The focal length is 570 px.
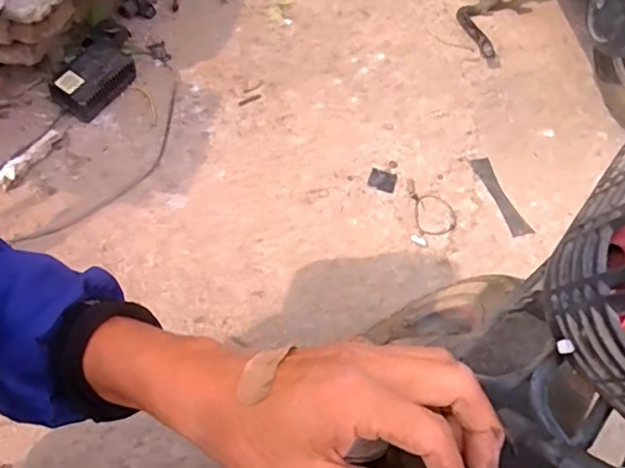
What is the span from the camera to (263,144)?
105.7 centimetres

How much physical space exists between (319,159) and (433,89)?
297mm

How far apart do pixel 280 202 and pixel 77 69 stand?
44.1 centimetres

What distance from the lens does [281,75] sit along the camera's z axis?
1144mm

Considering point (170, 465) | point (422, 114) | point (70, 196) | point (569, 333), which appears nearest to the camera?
point (569, 333)

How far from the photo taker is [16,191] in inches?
37.13

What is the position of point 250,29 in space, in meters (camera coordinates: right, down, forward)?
(-0.132, -0.437, 1.214)

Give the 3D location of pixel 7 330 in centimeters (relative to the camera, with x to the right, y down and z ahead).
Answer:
(-17.2, 5.4, 31.1)

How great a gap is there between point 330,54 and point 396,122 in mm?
218

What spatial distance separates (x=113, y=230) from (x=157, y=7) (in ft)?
1.737

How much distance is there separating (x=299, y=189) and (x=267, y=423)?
75.7 centimetres

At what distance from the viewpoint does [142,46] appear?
1.132 m

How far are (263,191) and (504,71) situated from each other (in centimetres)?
57.6

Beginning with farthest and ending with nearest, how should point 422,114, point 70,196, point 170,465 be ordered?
point 422,114 → point 70,196 → point 170,465

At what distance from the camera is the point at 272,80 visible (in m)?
1.134

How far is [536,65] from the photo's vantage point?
1225 millimetres

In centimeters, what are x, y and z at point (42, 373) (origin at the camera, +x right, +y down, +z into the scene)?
(-15.5, 8.0, 31.9)

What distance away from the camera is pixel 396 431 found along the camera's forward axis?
10.65 inches

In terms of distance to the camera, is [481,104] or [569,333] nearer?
[569,333]

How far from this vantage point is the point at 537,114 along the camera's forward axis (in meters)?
1.166

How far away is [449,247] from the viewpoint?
100.0 centimetres

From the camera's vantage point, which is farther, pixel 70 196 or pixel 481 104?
pixel 481 104
